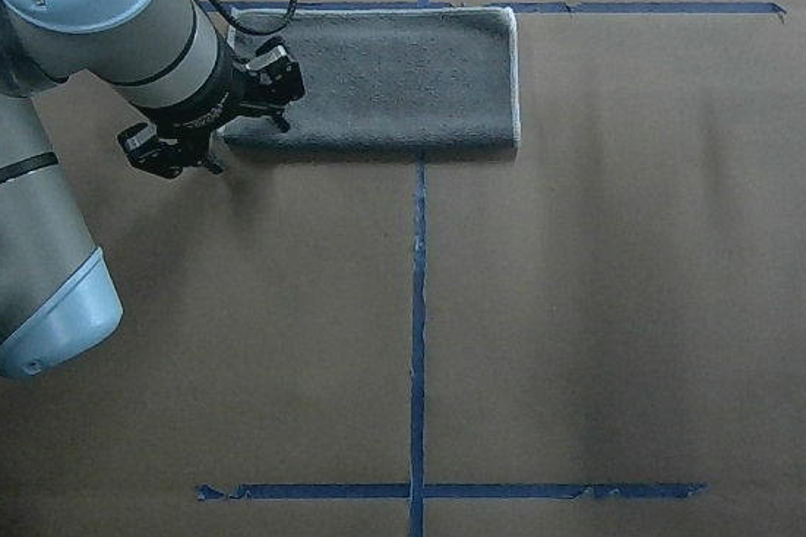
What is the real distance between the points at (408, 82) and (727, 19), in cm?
28.6
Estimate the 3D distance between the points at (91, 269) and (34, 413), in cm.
26.0
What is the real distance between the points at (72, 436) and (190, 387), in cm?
9.2
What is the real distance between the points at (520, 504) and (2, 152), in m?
0.444
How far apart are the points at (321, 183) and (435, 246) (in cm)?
10.8
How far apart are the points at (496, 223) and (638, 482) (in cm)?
22.3
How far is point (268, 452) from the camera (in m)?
0.765
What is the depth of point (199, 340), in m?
0.795
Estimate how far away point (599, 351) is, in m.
0.792
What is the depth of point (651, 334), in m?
0.797
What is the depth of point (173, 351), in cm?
79.0
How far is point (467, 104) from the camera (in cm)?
85.5
